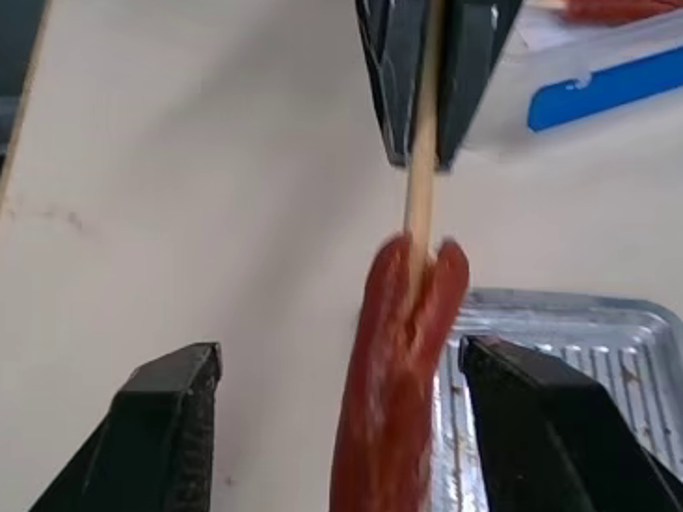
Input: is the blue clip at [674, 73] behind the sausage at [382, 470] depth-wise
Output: Yes.
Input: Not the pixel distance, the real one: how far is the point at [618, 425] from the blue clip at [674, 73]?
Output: 0.30 metres.
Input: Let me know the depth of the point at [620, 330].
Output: 0.31 metres.
